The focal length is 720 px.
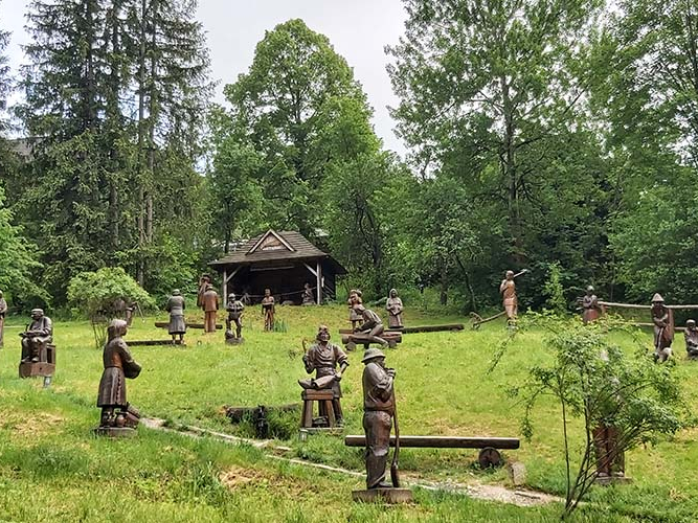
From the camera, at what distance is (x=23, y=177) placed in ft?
119

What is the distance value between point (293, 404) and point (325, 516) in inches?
233

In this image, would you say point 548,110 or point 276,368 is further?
point 548,110

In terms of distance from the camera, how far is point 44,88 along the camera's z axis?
1403 inches

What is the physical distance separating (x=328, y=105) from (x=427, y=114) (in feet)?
40.4

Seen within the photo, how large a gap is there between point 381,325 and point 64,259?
2077 centimetres

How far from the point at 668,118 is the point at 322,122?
22.5 metres

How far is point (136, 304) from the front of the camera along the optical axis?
29.4 meters

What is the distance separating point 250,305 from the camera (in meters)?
37.1

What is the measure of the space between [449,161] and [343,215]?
7754 mm

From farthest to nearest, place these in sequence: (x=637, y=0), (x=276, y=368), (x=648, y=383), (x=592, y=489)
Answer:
(x=637, y=0), (x=276, y=368), (x=592, y=489), (x=648, y=383)

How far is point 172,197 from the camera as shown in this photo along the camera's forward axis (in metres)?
37.0

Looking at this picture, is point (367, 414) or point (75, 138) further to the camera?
point (75, 138)

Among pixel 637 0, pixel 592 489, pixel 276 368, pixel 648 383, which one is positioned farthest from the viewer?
pixel 637 0

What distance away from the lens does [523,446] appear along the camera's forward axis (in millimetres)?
11291

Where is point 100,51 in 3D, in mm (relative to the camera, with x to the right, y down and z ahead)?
(-12402, -10496, 36076)

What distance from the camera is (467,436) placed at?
11.4 meters

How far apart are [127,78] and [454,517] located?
3392 centimetres

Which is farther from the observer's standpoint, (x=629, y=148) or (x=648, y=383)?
(x=629, y=148)

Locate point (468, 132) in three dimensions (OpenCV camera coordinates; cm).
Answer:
(554, -600, 3328)

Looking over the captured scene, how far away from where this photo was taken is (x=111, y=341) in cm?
1072

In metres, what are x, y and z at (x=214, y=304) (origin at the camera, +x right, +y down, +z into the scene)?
(-4.72, 1.52, 25.19)

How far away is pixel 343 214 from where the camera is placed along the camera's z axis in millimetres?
39474
